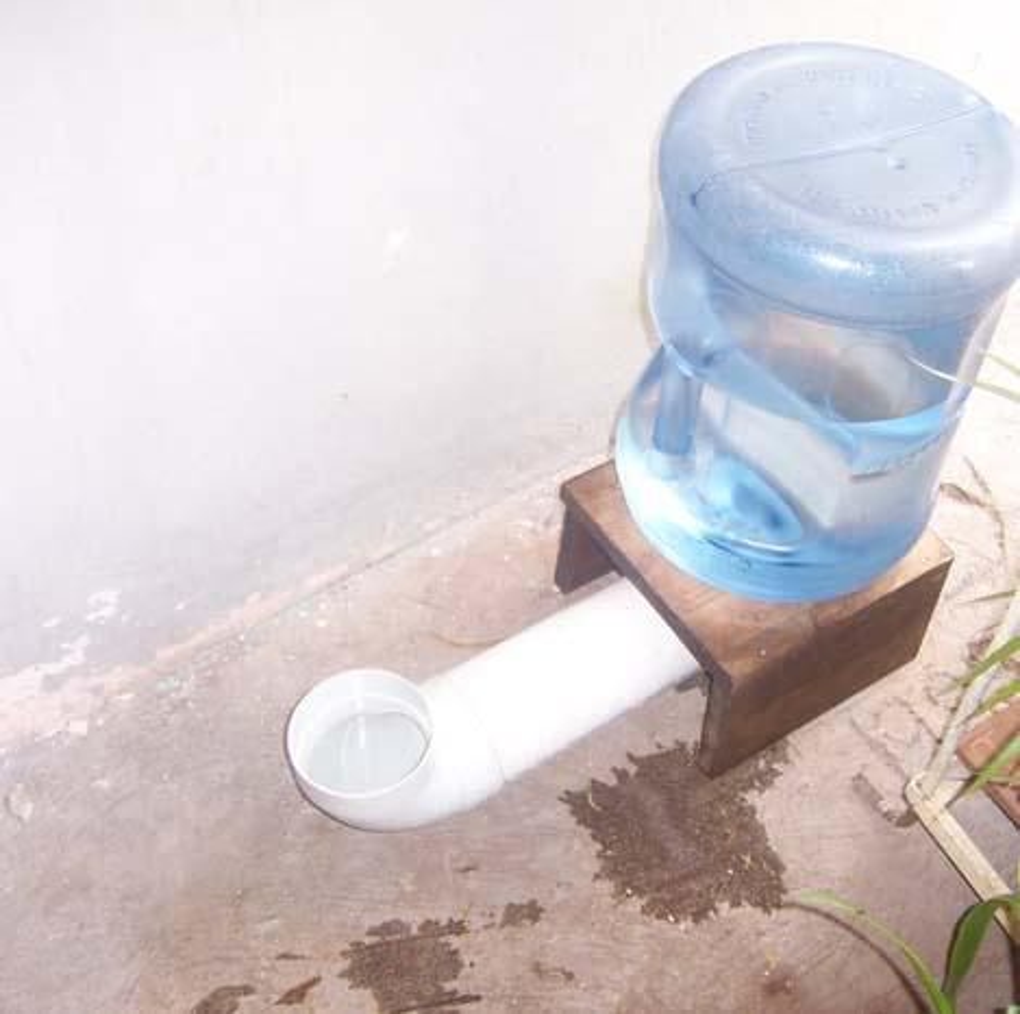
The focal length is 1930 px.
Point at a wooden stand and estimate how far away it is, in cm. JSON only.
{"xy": [753, 636], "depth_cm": 154.4}
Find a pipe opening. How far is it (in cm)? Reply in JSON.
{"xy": [359, 734], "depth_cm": 161.3}
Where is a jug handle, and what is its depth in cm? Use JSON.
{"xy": [675, 407], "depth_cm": 158.6}
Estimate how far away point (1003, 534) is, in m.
1.839
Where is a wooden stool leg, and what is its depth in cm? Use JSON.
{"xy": [816, 664], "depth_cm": 159.3}
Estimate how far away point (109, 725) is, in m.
1.696
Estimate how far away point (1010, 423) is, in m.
1.945
